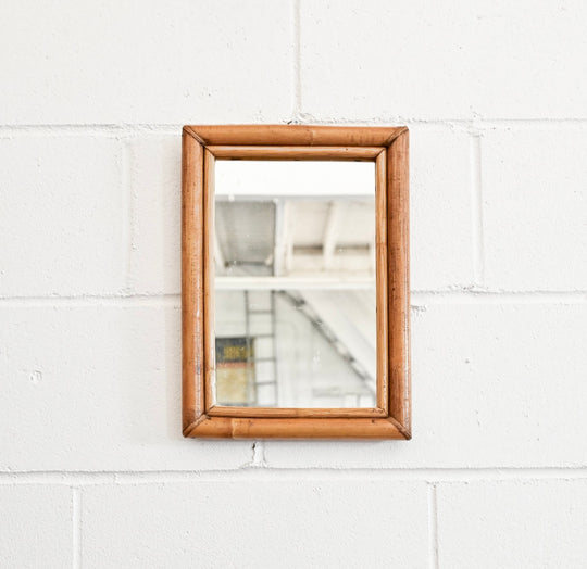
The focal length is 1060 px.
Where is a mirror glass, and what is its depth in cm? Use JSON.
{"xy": [296, 283], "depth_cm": 123.6}
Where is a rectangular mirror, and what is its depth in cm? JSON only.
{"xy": [295, 281], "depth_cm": 123.6}
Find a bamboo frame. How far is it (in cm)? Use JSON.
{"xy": [386, 279], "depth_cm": 122.4}
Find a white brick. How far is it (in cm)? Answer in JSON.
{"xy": [427, 211], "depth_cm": 124.5}
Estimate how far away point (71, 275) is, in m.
1.240
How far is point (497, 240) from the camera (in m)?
1.242
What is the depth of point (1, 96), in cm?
125.1
